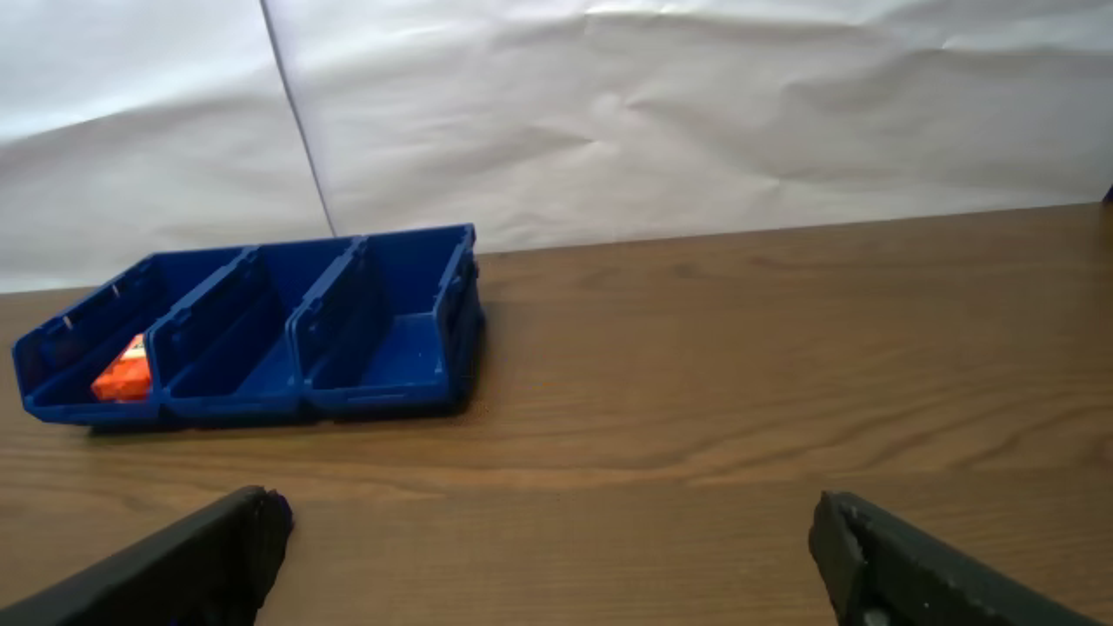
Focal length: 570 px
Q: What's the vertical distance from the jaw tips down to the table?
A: approximately 6.8 inches
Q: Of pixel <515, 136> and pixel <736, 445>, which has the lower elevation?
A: pixel <736, 445>
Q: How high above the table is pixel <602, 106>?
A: approximately 5.7 inches
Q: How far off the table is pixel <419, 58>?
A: approximately 8.0 inches
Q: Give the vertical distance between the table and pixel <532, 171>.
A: approximately 3.5 inches
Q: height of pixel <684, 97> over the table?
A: approximately 5.7 inches
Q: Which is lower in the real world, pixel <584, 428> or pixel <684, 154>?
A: pixel <584, 428>
